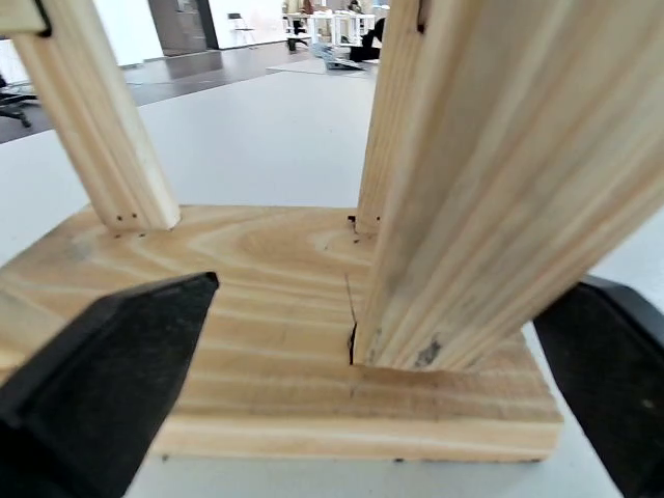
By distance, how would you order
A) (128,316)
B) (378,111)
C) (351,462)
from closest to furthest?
(128,316) → (351,462) → (378,111)

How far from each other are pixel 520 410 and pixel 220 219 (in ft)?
0.646

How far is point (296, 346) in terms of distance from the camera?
0.416ft

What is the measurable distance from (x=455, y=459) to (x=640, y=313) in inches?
3.35

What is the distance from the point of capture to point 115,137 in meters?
0.169

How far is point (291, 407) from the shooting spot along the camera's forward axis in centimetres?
10.8

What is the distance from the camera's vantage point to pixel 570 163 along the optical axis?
0.199 ft

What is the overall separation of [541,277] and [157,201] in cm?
20.7

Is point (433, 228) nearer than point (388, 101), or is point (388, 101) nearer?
point (433, 228)

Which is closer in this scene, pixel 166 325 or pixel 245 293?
pixel 166 325

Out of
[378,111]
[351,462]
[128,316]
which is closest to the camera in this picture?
[128,316]

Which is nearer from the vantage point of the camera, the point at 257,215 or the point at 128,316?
the point at 128,316

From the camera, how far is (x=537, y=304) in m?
0.076

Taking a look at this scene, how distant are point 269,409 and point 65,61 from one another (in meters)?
0.183

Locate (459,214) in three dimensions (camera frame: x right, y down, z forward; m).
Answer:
(0.024, -0.011, 0.068)

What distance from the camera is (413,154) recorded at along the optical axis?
65 mm

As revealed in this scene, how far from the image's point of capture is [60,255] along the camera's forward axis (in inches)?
6.54

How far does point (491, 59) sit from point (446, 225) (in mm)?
31

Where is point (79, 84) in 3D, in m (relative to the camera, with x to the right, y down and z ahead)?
(-0.132, -0.088, 0.152)

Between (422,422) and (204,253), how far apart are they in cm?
14.6

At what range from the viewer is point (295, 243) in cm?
19.1

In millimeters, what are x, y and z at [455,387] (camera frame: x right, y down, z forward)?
(38, 44, 112)

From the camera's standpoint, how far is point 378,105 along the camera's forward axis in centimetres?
16.0
